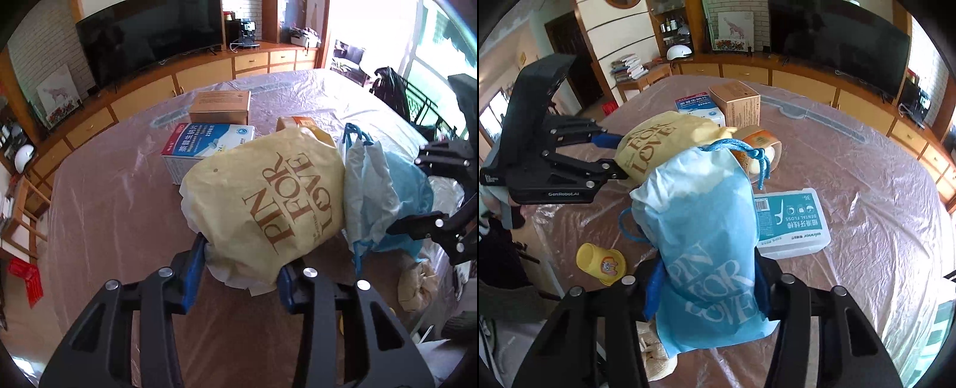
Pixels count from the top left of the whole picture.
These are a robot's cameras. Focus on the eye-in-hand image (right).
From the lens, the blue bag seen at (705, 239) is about 8.7cm away.
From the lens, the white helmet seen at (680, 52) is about 142.8cm away.
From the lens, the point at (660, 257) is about 9.7cm away.
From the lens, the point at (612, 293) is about 6.6cm away.
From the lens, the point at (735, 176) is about 9.7cm away.
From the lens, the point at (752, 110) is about 18.9cm away.
